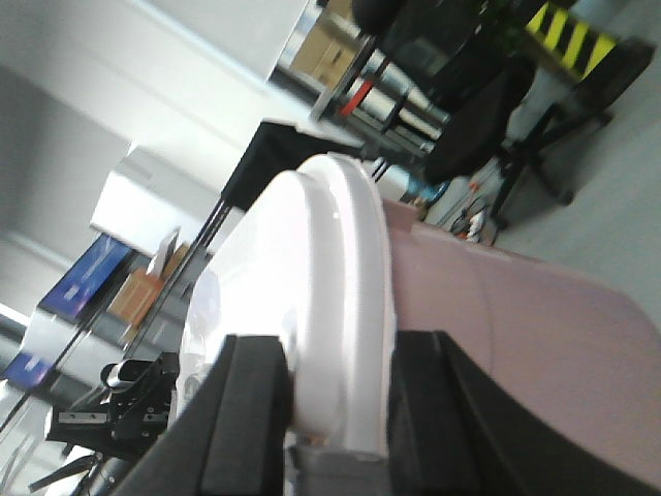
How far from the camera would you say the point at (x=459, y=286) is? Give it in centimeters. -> about 16.9 cm
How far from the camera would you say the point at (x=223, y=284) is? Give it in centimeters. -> about 22.2 cm
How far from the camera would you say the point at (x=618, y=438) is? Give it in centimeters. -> about 18.1 cm
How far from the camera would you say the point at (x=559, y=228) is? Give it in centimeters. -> about 202.8 cm
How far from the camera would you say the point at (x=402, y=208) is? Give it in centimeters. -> about 17.2 cm
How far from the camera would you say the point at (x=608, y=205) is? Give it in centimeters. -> about 181.4 cm
